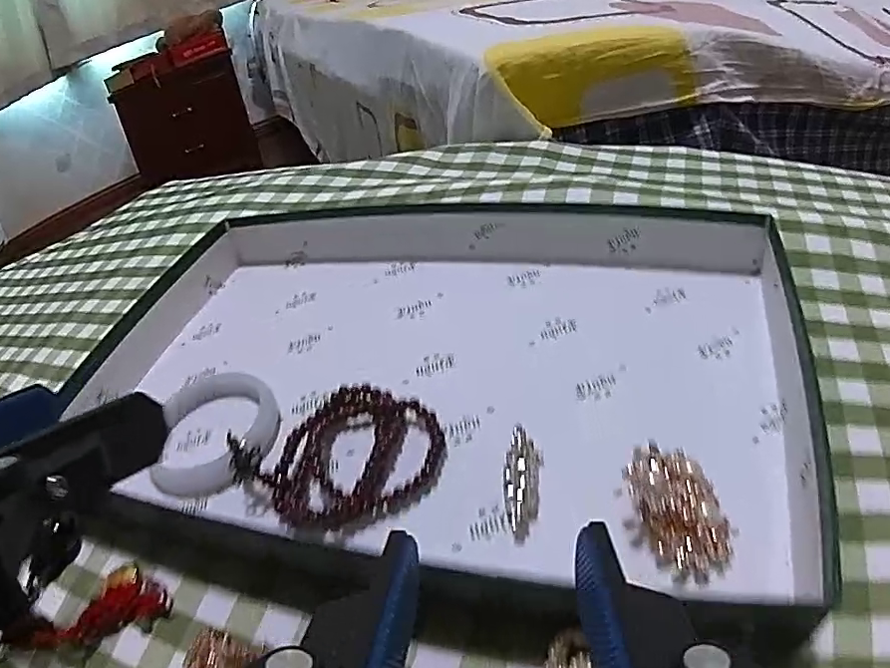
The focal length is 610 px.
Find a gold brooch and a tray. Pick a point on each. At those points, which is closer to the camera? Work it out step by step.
Gold brooch: at (682, 520), depth ≈ 18.9 cm
Tray: at (610, 331), depth ≈ 27.8 cm
Compare the depths: 18.9 < 27.8
Answer: gold brooch
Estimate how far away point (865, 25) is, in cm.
72.8
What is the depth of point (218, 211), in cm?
45.3
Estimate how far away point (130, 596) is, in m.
0.194
